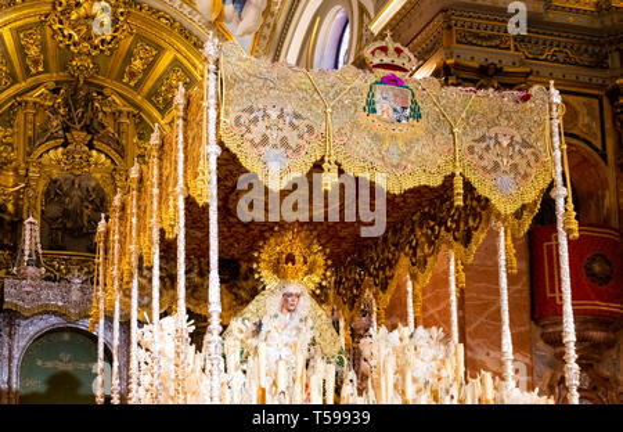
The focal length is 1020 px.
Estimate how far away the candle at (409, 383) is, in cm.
816.4
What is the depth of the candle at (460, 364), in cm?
869.5
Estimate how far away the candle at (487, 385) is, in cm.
821.9
